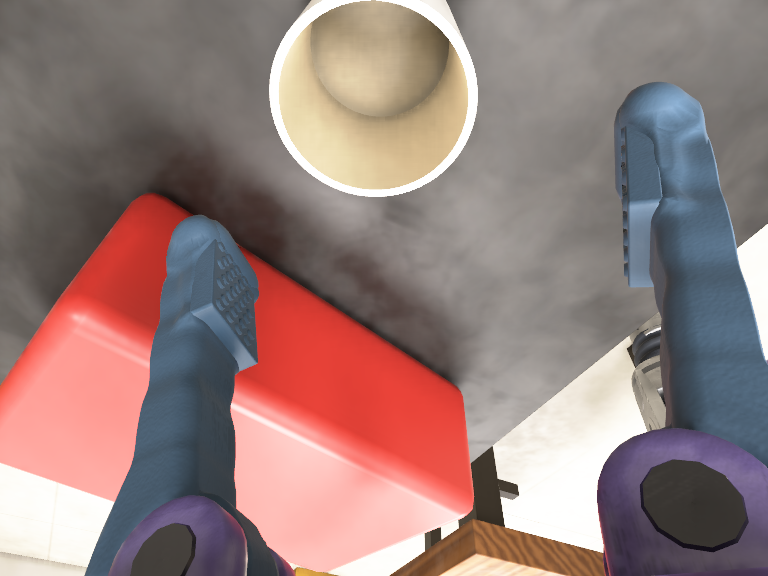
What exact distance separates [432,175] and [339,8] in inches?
3.37

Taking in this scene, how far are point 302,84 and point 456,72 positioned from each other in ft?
0.202

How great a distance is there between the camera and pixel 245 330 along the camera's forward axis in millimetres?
123

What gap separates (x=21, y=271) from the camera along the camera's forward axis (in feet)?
1.036

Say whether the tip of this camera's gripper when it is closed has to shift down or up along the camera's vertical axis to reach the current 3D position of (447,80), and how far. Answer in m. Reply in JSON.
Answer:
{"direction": "up", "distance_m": 0.065}

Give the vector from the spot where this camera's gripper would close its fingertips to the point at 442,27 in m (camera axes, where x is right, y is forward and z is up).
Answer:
(0.010, 0.017, 0.056)

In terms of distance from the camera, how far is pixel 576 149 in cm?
25.1

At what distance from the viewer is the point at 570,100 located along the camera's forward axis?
235 millimetres

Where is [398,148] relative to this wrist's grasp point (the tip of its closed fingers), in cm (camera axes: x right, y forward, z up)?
(-0.1, 7.7, 3.6)

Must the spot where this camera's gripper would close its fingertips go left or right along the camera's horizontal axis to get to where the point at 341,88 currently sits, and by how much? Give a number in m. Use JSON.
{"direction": "left", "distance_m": 0.027}

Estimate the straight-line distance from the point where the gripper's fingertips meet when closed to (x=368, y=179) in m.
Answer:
0.066

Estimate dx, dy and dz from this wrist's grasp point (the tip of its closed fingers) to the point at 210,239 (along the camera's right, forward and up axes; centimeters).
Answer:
(-5.3, -0.4, -1.1)

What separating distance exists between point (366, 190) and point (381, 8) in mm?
80

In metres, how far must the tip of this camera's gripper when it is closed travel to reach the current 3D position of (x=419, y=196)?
0.141

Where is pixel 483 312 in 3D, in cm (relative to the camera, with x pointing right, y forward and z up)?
(6.6, 32.9, -1.6)

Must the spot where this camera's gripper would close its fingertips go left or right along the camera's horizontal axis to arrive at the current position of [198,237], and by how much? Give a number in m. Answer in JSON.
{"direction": "left", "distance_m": 0.055}

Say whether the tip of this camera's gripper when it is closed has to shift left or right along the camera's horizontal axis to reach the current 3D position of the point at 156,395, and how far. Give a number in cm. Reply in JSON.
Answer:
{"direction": "left", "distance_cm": 5.1}

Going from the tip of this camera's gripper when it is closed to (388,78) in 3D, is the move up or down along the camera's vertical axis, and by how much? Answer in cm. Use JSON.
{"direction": "up", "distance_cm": 7.1}

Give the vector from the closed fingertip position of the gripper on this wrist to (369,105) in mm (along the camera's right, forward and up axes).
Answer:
(-14, 99, 62)

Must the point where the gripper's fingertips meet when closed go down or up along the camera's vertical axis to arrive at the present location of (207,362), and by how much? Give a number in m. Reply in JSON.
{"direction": "down", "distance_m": 0.039}
